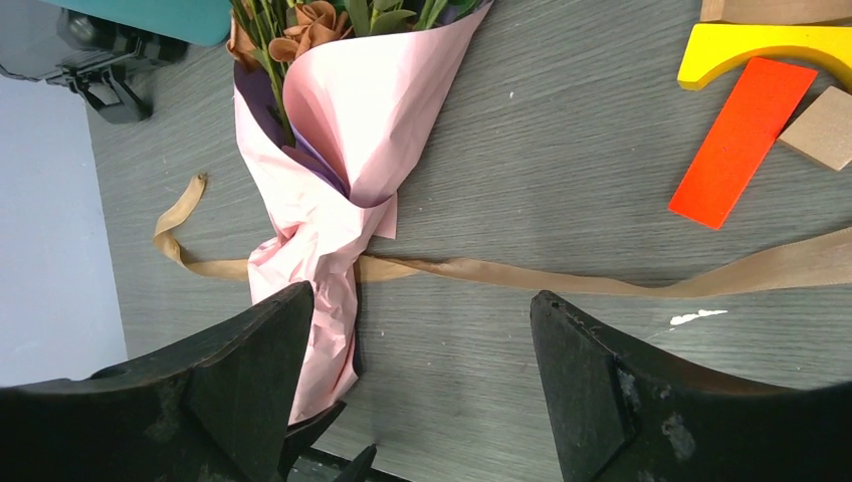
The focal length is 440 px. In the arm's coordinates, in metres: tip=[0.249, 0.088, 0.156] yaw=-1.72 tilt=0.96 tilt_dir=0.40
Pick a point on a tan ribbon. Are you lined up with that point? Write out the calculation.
Tan ribbon: at (806, 263)
Going straight down, the gripper lands at: (566, 249)
Offset right in the image ≈ 0.111 m
Offset up in the image ≈ 0.003 m
Image right, in the arm's axes = (cos(yaw), sin(yaw)) = (cos(-1.72), sin(-1.72)) = (-0.149, -0.989)
Image up, in the arm's axes = (-sin(yaw), cos(yaw)) = (0.989, -0.149)
Move = offset right × image right + offset up × image up = 0.111 × (-0.149, -0.989) + 0.003 × (0.989, -0.149) = (-0.014, -0.110) m
New position = tip + move = (0.249, 0.088) + (-0.014, -0.110) = (0.235, -0.022) m
Distance to move = √((-0.014)² + (-0.110)²) = 0.111 m
Lined up (within 0.02 m)? 0.111 ≥ 0.02, so no
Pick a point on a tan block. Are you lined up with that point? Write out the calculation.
Tan block: at (818, 135)
Going straight down, the gripper lands at: (566, 249)
Offset right in the image ≈ 0.110 m
Offset up in the image ≈ 0.058 m
Image right, in the arm's axes = (cos(yaw), sin(yaw)) = (cos(-1.72), sin(-1.72)) = (-0.149, -0.989)
Image up, in the arm's axes = (-sin(yaw), cos(yaw)) = (0.989, -0.149)
Move = offset right × image right + offset up × image up = 0.110 × (-0.149, -0.989) + 0.058 × (0.989, -0.149) = (0.041, -0.117) m
New position = tip + move = (0.249, 0.088) + (0.041, -0.117) = (0.290, -0.029) m
Distance to move = √(0.041² + (-0.117)²) = 0.124 m
Lined up (within 0.02 m)? 0.124 ≥ 0.02, so no
